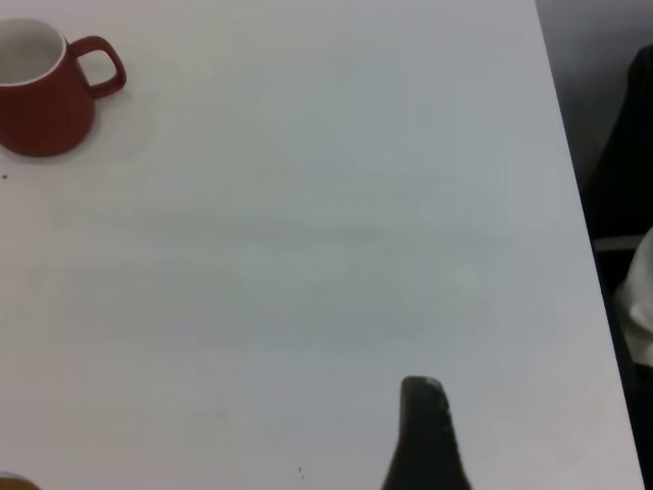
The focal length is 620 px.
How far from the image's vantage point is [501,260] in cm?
53.1

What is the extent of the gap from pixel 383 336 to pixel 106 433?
216 millimetres

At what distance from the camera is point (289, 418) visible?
0.457m

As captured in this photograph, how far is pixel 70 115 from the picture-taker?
52.2 cm

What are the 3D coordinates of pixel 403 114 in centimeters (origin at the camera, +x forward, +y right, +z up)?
(60.2, 8.0, 13.1)

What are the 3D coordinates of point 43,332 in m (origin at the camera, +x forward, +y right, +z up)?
(0.478, -0.212, -0.063)

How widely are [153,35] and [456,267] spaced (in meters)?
0.382

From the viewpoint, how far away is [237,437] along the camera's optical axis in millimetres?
448

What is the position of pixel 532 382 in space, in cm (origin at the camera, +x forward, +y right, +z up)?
(48.1, 16.2, -10.2)

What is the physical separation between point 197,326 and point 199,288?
3.3cm

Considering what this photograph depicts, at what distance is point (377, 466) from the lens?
0.444 m

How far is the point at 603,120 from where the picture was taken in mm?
945

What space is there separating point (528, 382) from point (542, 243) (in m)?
0.128

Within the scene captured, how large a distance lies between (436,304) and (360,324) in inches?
2.57

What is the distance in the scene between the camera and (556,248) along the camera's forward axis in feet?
1.770

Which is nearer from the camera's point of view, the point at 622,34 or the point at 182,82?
the point at 182,82

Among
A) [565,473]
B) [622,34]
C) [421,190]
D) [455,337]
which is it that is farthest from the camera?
[622,34]

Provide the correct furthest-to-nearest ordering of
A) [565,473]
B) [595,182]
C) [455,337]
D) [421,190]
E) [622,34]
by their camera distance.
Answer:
[595,182]
[622,34]
[421,190]
[455,337]
[565,473]

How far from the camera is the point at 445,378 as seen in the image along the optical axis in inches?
18.84

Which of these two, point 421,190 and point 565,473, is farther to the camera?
point 421,190

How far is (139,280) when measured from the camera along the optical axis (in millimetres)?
503

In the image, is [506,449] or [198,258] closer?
[506,449]

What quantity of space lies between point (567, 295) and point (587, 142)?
0.552m
